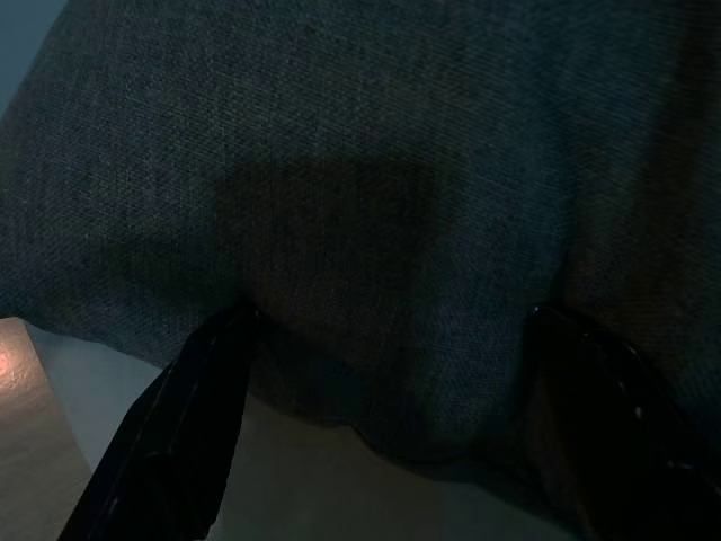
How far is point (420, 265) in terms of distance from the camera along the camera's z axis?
0.09 m

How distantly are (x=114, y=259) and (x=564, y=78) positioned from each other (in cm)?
9.8

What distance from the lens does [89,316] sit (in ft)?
0.36

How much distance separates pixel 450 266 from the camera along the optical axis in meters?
0.09

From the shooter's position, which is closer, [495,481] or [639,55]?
[639,55]

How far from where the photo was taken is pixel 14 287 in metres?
0.11

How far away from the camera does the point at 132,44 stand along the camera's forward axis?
0.10 m

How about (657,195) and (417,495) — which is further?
(417,495)

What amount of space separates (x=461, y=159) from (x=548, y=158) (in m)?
0.02

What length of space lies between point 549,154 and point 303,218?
48 millimetres

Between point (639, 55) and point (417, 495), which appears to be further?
point (417, 495)

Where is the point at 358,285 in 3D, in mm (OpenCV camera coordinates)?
(-1, 3, 94)

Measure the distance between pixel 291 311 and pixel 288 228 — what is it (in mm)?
20

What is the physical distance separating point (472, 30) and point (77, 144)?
0.09 m

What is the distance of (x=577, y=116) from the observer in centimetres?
8.5

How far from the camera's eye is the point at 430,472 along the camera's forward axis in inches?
4.72

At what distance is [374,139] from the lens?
0.08 metres

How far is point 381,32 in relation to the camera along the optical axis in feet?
0.28

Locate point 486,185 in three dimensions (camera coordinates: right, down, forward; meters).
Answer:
(0.022, -0.015, 0.084)

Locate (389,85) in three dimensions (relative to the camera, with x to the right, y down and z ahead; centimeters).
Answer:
(0.4, -3.3, 8.2)

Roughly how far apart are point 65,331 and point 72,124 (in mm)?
52
